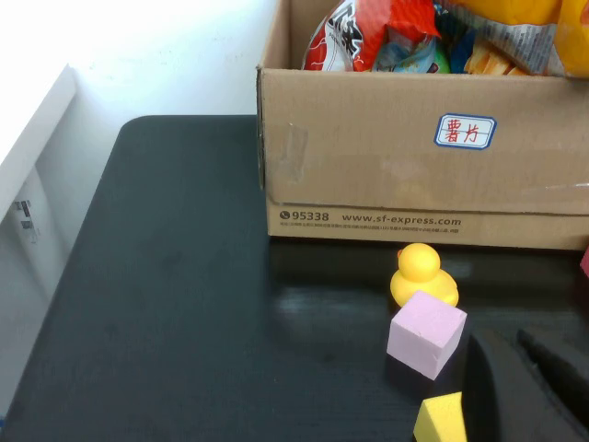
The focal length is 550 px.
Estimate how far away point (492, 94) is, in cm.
37.5
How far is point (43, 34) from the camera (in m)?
0.605
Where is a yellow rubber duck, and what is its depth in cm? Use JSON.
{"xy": [420, 272], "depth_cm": 40.9}
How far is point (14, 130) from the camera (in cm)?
51.3
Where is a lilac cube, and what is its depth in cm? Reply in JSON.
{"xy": [426, 327], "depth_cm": 36.6}
